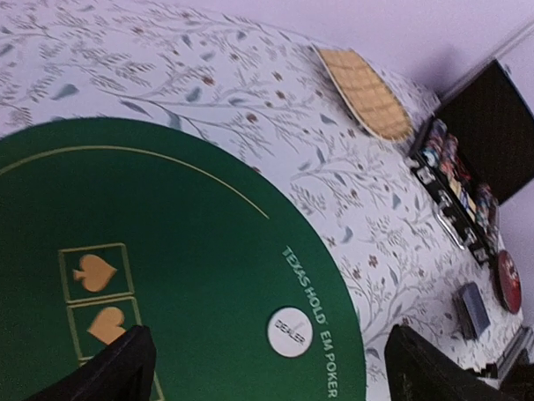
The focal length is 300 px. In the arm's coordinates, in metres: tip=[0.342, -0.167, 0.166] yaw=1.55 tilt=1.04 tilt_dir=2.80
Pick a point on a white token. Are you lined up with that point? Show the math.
White token: pixel (291, 330)
Going straight down, the gripper lands at: (179, 342)
Offset right in the image ≈ 0.103 m
Offset up in the image ≈ 0.016 m
Image right, in the arm's axes = (cos(yaw), sin(yaw)) = (cos(1.55), sin(1.55)) = (0.021, 1.000)
Image up, in the arm's axes = (-sin(yaw), cos(yaw)) = (-1.000, 0.021)
Move = offset right · image right + offset up · image up = 0.103 · (0.021, 1.000) + 0.016 · (-1.000, 0.021) = (-0.014, 0.103) m
New position = tip + move = (0.342, -0.167) + (-0.014, 0.103) = (0.328, -0.064) m
Length of the move = √((-0.014)² + 0.103²) = 0.104 m
Lined up (within 0.02 m)? 0.104 ≥ 0.02, so no
